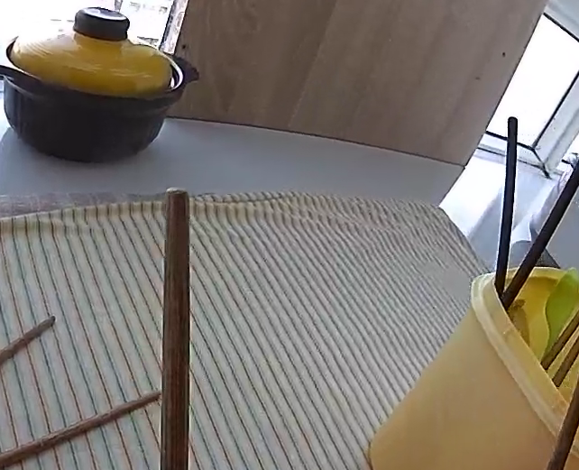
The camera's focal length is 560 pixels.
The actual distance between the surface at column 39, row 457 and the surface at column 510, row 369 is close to 229 millimeters.
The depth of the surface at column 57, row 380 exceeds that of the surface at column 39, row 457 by 41 millimeters.
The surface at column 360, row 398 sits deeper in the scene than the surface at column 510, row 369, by 136 millimeters.
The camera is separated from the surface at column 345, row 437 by 335 millimeters.
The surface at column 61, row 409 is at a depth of 264 millimeters.
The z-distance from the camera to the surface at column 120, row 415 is 276 millimeters.
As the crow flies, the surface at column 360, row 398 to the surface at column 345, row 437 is 40 millimeters.
